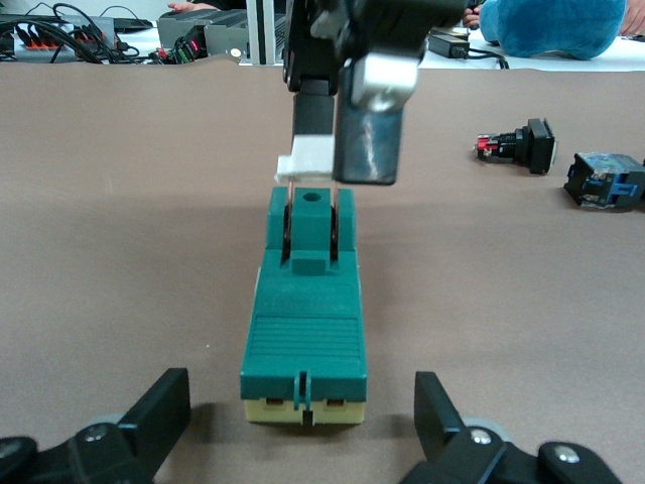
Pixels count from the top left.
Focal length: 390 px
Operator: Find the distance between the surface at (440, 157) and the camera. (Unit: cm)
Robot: 35.6 centimetres.
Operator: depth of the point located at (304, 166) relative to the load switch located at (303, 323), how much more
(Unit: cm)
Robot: 5.7 centimetres.
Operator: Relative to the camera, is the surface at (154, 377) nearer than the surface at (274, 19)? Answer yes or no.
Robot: Yes.
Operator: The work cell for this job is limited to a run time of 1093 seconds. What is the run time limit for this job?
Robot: The run time limit is 1093 seconds.
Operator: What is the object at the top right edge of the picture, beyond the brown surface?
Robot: It is a rounded blue object that looks soft, with part of it cut off by the frame.
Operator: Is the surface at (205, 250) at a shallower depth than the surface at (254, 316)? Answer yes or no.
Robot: No.
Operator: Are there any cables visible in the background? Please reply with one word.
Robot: Yes
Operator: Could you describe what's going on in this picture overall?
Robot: A teal electrical device with a cream base sits in the middle of a brown work surface, with a black and silver mechanism reaching down to its top. Two black gripper fingers come in from the lower corners, and two small dark components lie off to the right. Cables, equipment and a blue object are visible in the background.
